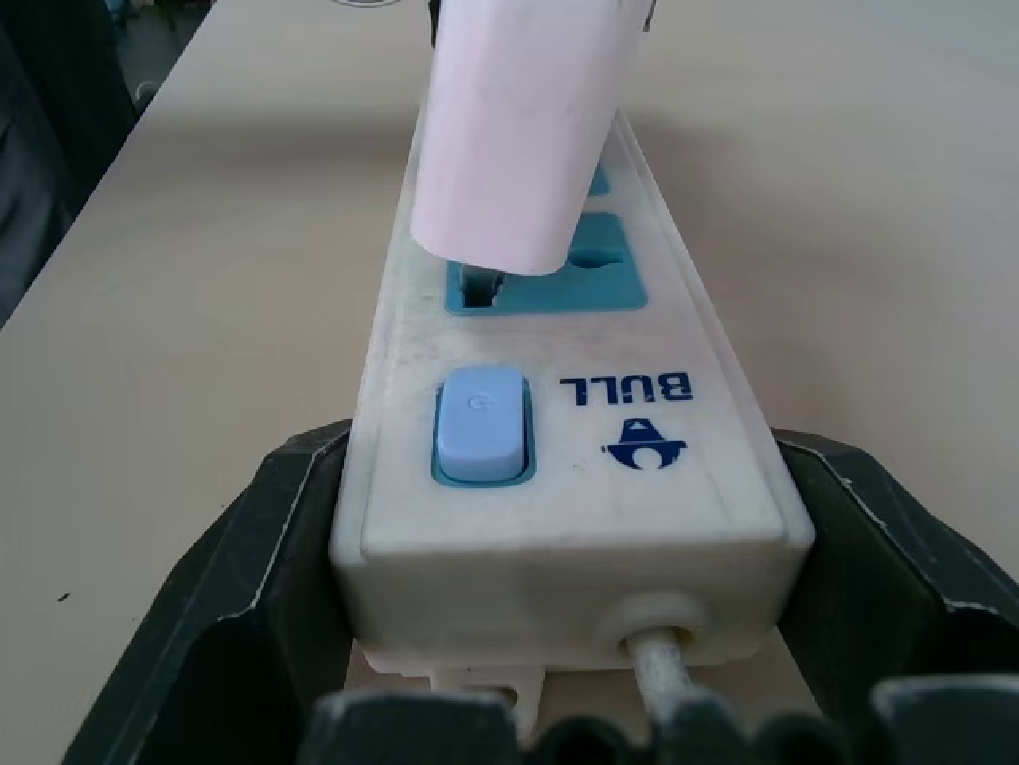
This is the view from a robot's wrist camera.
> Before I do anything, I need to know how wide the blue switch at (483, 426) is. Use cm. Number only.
1.0
